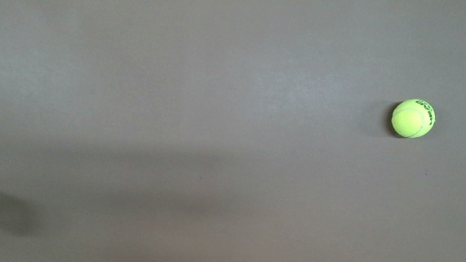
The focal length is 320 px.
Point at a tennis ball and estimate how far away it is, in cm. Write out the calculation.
Pixel: (414, 115)
Endpoints: (413, 99), (413, 137)
Span in pixels = 137 - 99 = 38 px
Actual span ≈ 6.6 cm
Depth = focal length * actual span / span in pixels = 320 * 6.6 / 38 = 55.6 cm
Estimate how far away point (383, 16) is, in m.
0.552
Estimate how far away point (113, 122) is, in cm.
60.2
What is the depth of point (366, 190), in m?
0.612
